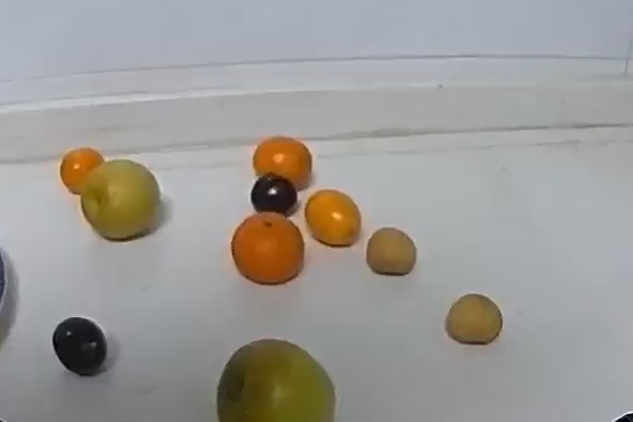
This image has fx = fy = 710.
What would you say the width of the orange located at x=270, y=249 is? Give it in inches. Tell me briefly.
To grasp the orange located at x=270, y=249, the gripper must open about 1.6 in.

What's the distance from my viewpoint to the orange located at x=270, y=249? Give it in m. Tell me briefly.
Looking through the camera, the orange located at x=270, y=249 is about 0.384 m away.

